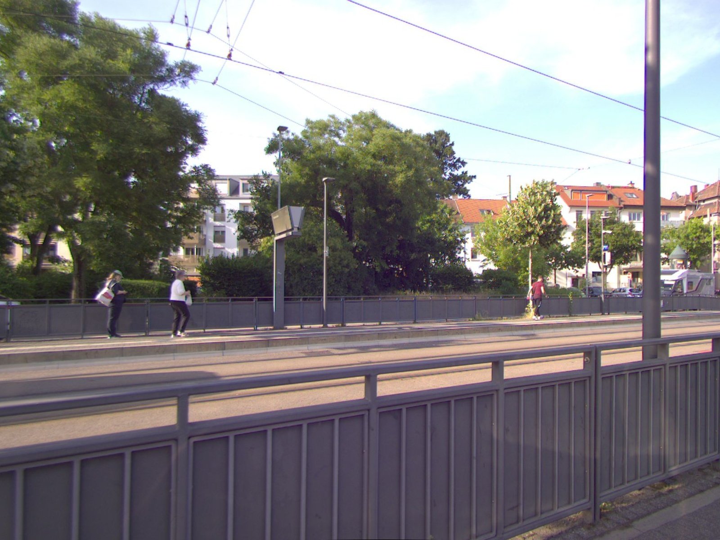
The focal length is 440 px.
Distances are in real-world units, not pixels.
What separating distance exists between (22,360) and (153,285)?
1186 cm

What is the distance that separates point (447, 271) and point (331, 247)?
11.6 m

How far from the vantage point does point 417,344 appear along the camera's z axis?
11.3 m

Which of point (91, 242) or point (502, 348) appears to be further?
point (91, 242)

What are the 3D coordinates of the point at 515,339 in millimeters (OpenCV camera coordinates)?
(4434, 1886, 12337)

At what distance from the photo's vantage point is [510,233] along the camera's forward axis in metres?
18.1

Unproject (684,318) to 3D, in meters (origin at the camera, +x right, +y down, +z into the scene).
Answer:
(14.45, 2.09, 18.90)

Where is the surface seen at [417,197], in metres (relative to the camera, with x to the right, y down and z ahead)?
(3.16, -3.79, 23.97)

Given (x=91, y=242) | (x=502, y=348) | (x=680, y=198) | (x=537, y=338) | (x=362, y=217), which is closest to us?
(x=502, y=348)

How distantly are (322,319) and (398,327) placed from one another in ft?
9.65

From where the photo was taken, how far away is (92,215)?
1712 cm

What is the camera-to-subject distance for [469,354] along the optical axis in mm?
9662

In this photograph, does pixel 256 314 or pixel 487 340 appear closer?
pixel 487 340

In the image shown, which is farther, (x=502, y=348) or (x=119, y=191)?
(x=119, y=191)

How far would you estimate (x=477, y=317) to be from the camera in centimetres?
1639

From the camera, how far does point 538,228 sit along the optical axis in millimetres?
17176

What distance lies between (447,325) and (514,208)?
23.5 ft

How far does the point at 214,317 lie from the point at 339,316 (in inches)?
154

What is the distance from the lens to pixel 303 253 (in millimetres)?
22683

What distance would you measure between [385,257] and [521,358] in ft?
76.4

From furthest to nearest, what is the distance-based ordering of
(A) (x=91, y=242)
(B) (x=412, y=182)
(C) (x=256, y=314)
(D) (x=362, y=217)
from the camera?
(D) (x=362, y=217) → (B) (x=412, y=182) → (A) (x=91, y=242) → (C) (x=256, y=314)

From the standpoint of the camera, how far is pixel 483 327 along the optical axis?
45.4 feet

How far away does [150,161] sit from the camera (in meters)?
17.2
